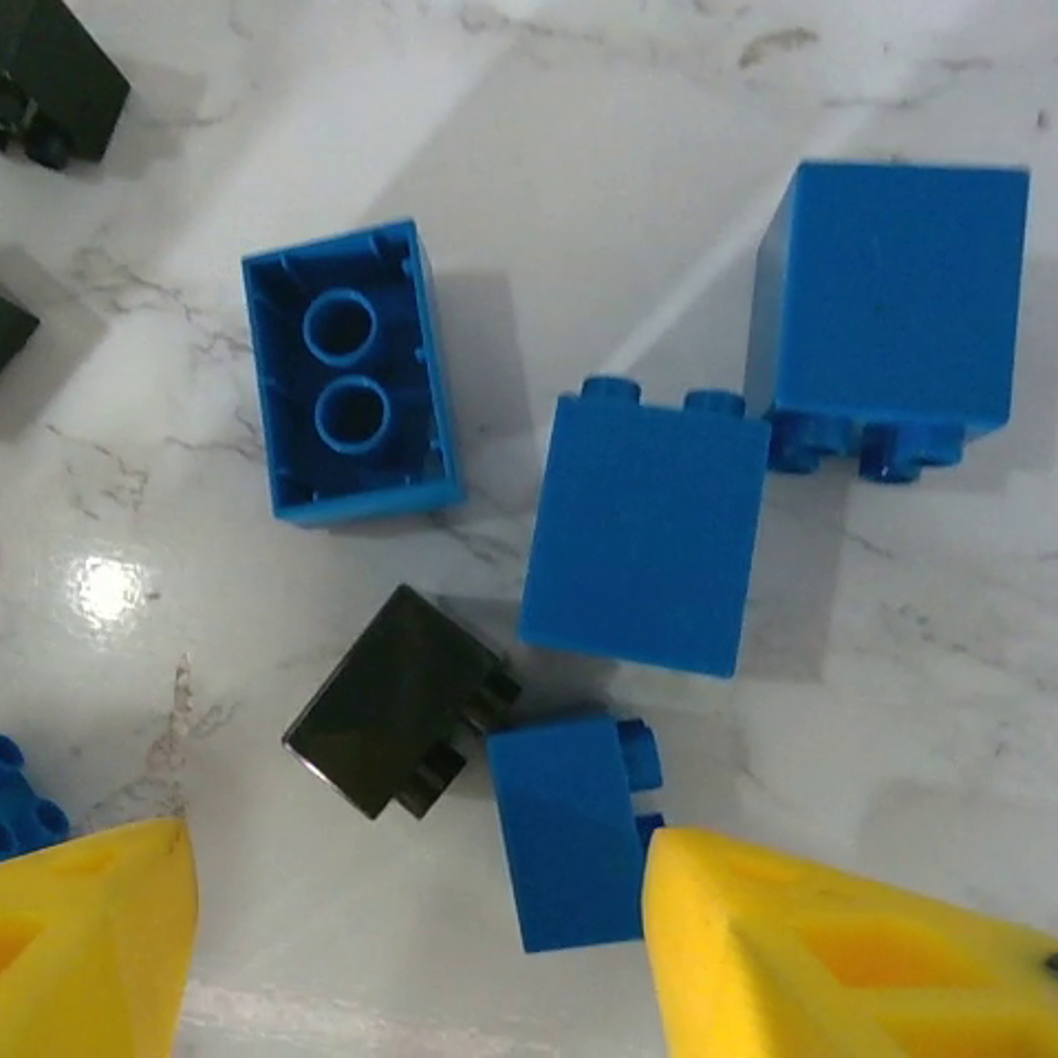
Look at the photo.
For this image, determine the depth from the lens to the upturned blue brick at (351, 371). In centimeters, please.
15.3 centimeters.
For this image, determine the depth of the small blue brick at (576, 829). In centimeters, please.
12.5 centimeters.
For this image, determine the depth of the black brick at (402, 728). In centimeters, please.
13.0 centimeters.
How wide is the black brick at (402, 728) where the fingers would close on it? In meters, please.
0.031 meters.
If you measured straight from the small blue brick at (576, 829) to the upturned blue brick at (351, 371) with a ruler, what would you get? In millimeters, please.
84 millimeters.
